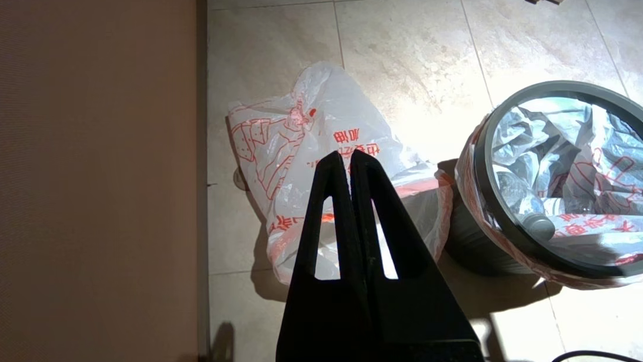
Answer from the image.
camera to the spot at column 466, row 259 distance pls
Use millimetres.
The depth is 658 millimetres.
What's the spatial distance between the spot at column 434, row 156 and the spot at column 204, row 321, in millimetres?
They're about 519 millimetres apart.
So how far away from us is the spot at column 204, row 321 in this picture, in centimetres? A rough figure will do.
Maybe 59 centimetres.
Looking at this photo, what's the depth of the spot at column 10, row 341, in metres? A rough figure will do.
Its depth is about 0.18 metres.
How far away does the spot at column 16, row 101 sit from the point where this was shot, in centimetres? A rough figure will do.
It's 19 centimetres away.
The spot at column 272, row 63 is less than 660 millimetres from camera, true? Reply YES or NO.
NO
